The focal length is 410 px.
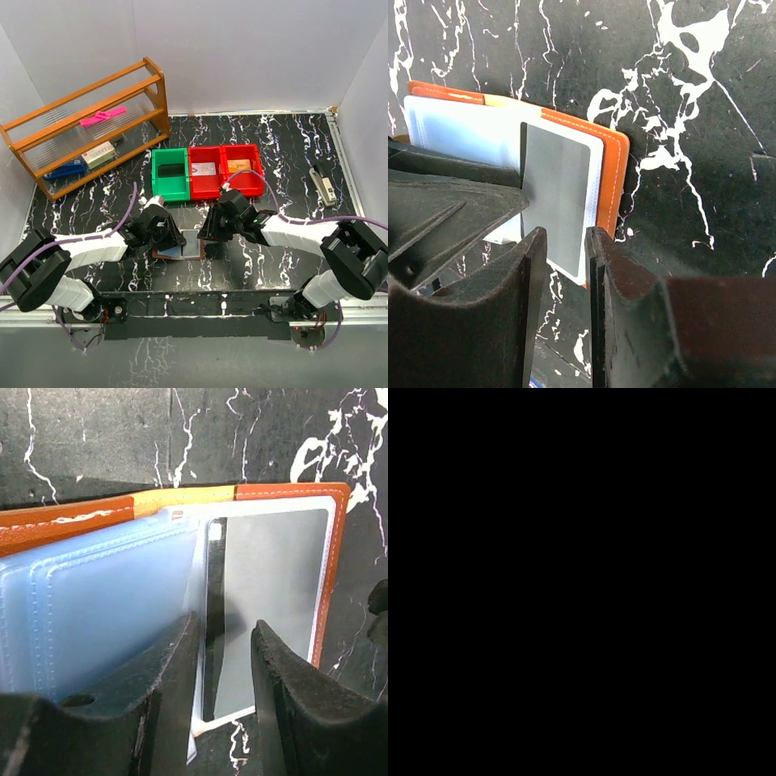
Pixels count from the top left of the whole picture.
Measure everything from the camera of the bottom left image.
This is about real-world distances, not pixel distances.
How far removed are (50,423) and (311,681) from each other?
0.09 meters

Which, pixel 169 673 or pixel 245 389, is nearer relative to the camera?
pixel 169 673

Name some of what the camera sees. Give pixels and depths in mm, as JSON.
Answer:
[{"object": "silver-grey card", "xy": [281, 586], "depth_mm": 167}]

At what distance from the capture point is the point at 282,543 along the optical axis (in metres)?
0.16

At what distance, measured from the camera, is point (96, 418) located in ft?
0.37

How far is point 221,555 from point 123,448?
0.05 m

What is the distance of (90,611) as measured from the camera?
0.387 feet

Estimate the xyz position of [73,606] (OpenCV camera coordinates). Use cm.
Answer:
(-3.3, 0.7, 11.4)

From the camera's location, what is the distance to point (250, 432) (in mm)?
139

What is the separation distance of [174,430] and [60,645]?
0.233 feet

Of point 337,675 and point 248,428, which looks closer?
point 248,428

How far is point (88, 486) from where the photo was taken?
0.12 meters

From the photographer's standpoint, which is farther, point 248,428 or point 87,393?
point 248,428

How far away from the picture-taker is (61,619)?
113 millimetres

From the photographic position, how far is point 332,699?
75mm

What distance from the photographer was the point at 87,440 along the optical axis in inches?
4.44

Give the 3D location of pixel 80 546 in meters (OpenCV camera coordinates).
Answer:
(-0.030, -0.010, 0.113)

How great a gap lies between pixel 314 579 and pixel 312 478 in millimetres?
45
